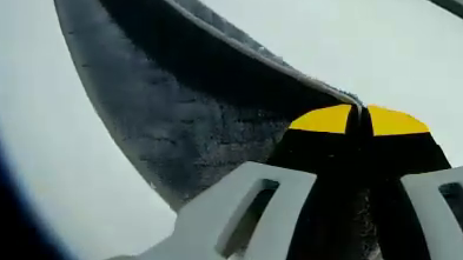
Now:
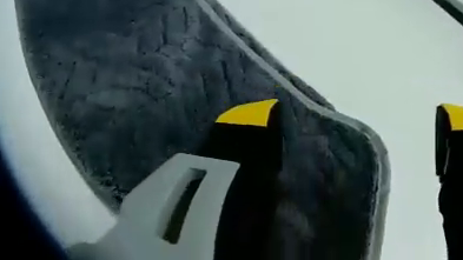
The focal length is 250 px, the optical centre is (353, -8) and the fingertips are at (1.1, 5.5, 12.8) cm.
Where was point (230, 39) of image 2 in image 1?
[276, 68]
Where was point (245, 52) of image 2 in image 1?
[293, 76]
